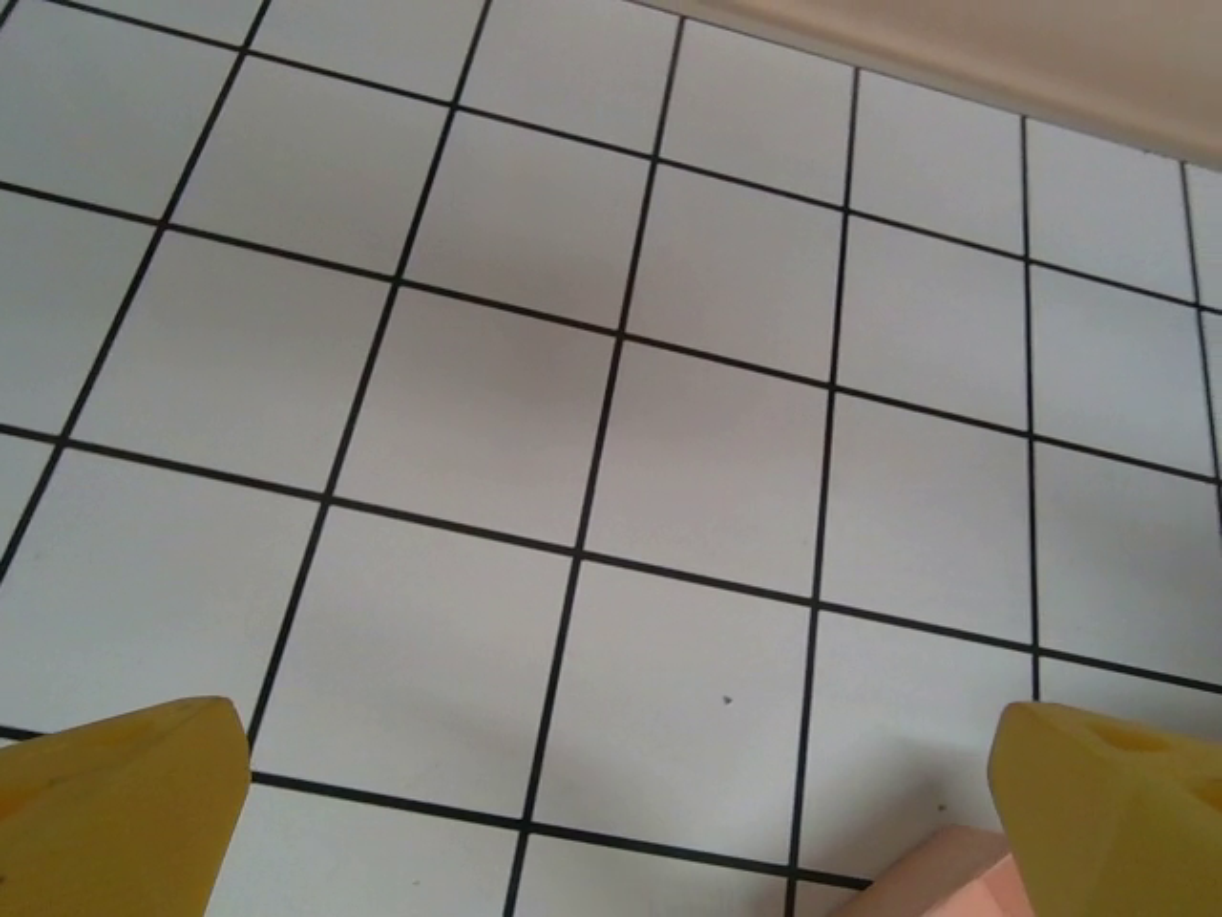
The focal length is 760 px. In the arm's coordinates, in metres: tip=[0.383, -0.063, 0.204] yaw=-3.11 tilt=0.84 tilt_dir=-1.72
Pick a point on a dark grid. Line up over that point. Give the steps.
Dark grid: at (62, 440)
Spot straight below the gripper: (509, 743)
Gap right in the picture ≈ -0.173 m
Gap up in the picture ≈ 0.107 m
Picture right, in the arm's axes = (cos(yaw), sin(yaw)) = (cos(-3.11), sin(-3.11)) = (-1.000, -0.032)
Picture up, in the arm's axes = (-sin(yaw), cos(yaw)) = (0.032, -1.000)
Move = gap right × picture right + gap up × picture up = -0.173 × (-1.000, -0.032) + 0.107 × (0.032, -1.000) = (0.176, -0.101) m
Target = tip + move = (0.383, -0.063) + (0.176, -0.101) = (0.559, -0.164) m
Length of the move = √(0.176² + (-0.101)²) = 0.203 m
Lined up to begin with (within 0.02 m)? 0.203 ≥ 0.02, so no
